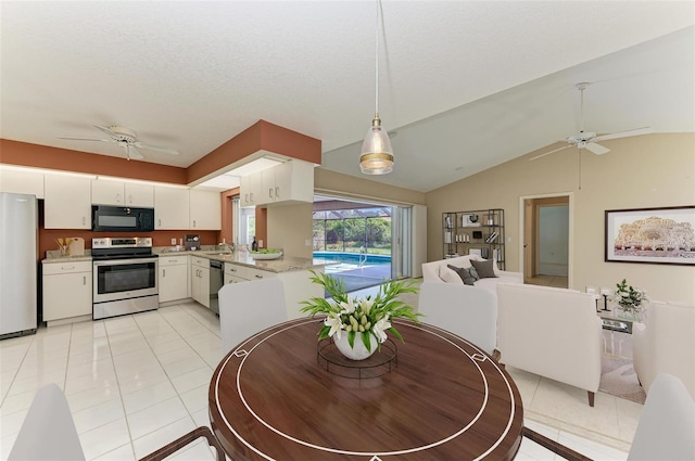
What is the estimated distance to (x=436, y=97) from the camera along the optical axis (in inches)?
96.8

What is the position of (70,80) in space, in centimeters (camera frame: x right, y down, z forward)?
(-216, -117, 213)

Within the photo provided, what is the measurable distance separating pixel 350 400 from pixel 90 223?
497cm

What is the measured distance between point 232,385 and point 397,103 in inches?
99.9

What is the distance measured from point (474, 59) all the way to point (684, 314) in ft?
6.96

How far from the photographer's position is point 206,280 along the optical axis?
4.14 m

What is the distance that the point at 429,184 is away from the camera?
24.6 feet

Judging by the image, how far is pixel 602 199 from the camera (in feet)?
18.1

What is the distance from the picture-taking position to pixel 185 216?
16.2 feet

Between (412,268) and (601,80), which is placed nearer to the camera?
(601,80)

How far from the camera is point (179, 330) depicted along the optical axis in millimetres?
3510

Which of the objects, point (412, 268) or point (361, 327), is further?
point (412, 268)

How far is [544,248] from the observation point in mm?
8570

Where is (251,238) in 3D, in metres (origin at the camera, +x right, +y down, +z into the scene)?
(-1.91, 0.15, 5.43)

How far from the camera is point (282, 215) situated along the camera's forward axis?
4.34m

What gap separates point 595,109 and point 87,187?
25.5 feet

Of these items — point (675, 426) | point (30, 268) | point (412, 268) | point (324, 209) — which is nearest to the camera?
point (675, 426)

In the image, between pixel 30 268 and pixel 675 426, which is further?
pixel 30 268

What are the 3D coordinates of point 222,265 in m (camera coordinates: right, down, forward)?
(-1.74, 0.48, 3.79)

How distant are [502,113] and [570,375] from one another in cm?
369

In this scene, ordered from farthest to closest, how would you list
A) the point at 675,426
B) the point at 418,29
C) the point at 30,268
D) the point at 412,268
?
the point at 412,268, the point at 30,268, the point at 418,29, the point at 675,426

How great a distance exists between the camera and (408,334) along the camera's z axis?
4.97ft

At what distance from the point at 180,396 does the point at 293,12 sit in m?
2.78
